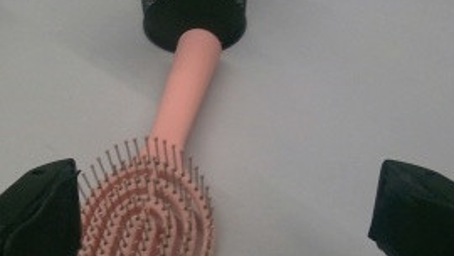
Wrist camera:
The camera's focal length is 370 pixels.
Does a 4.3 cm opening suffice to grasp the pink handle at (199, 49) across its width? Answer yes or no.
yes

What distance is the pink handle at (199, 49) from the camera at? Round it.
approximately 9 in

